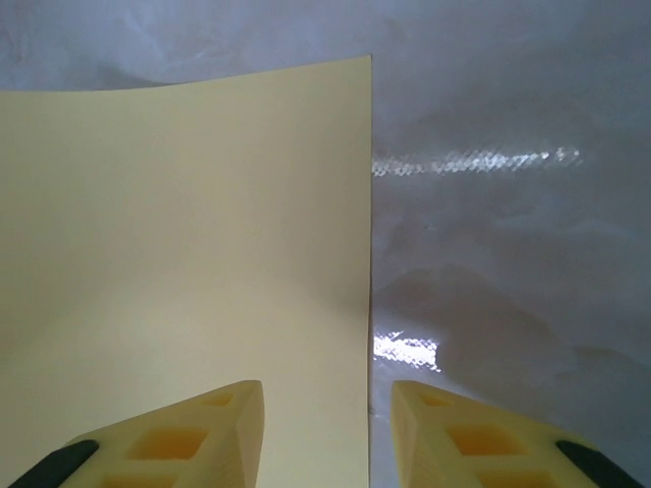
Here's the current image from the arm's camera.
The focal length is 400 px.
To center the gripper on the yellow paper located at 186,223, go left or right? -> left
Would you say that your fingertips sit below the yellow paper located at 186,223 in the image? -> yes
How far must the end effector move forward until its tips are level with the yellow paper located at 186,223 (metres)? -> 0.063 m
